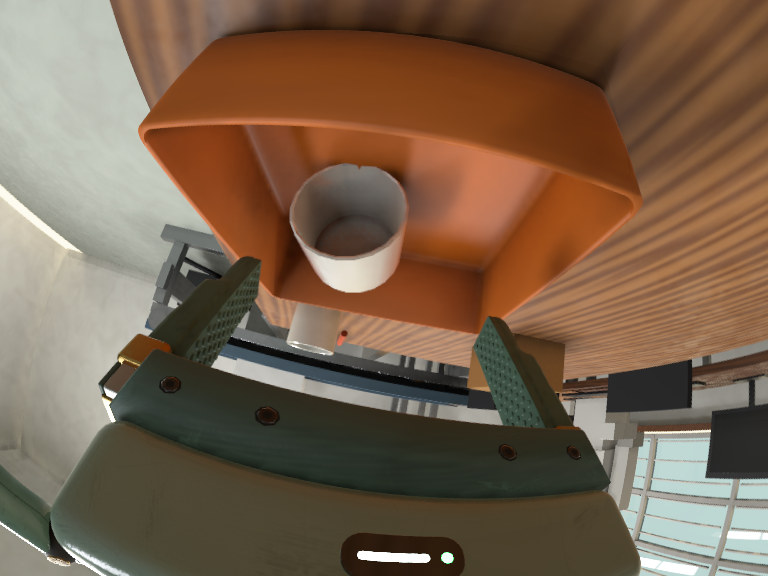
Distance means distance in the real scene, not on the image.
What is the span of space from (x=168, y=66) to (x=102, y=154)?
2.139m

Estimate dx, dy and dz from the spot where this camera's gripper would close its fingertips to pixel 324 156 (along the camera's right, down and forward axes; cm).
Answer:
(-3.4, -9.4, 4.3)

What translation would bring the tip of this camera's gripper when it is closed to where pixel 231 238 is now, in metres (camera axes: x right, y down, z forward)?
(-0.096, -0.041, 0.044)

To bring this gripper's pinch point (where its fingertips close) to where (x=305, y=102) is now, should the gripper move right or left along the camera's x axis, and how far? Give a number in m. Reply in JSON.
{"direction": "left", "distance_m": 0.021}

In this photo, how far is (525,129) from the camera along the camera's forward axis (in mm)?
89

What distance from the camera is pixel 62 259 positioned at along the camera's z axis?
3.675 meters

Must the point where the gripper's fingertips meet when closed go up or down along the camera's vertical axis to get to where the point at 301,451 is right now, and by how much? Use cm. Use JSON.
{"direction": "down", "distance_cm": 2.0}

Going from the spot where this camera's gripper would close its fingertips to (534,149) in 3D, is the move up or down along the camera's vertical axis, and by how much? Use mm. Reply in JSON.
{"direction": "up", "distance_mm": 51}

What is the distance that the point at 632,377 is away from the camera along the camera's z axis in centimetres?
92.4

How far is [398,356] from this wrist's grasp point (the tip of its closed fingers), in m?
4.426

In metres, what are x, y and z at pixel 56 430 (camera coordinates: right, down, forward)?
(-5.189, 2.258, 2.884)

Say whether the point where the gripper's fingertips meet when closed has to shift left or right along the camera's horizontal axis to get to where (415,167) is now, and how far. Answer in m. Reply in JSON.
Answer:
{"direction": "right", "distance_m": 0.024}

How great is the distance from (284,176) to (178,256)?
2468 millimetres

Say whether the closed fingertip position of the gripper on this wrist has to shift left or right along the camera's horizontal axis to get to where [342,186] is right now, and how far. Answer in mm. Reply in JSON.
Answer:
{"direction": "left", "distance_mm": 24}

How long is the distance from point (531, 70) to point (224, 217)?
0.184 metres

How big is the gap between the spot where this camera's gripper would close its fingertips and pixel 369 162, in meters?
0.098

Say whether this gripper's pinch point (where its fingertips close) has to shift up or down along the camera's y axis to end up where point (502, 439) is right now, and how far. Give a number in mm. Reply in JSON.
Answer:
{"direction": "down", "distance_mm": 25}

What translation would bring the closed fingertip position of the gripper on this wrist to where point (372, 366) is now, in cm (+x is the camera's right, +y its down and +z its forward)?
(-8.0, 56.7, 218.1)

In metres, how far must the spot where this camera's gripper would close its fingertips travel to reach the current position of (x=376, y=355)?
2.702

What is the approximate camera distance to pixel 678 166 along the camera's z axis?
128 mm
